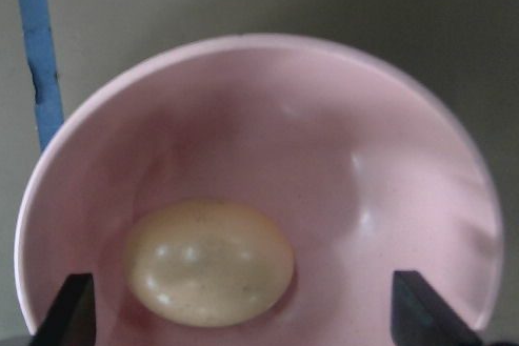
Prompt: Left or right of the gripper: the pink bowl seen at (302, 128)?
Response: Right

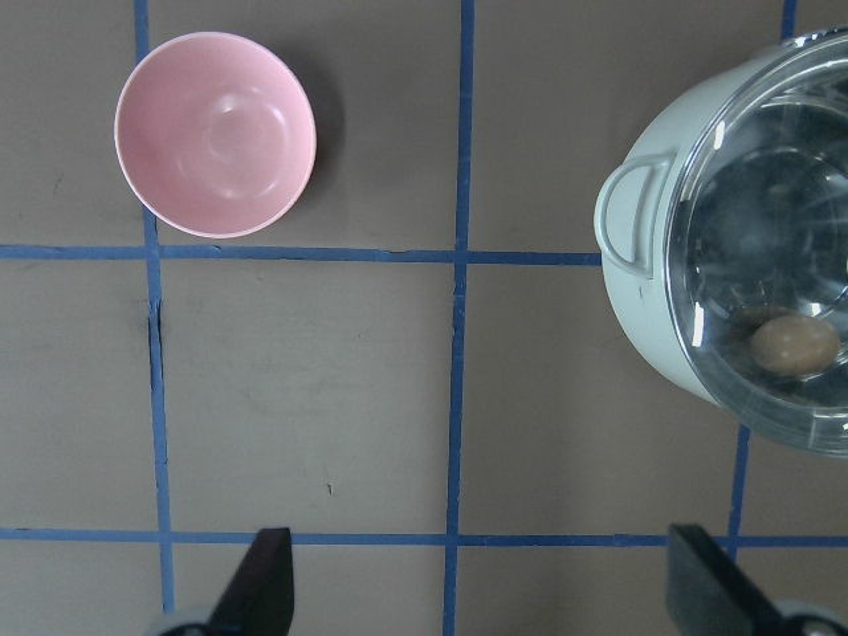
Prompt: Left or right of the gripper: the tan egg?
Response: Right

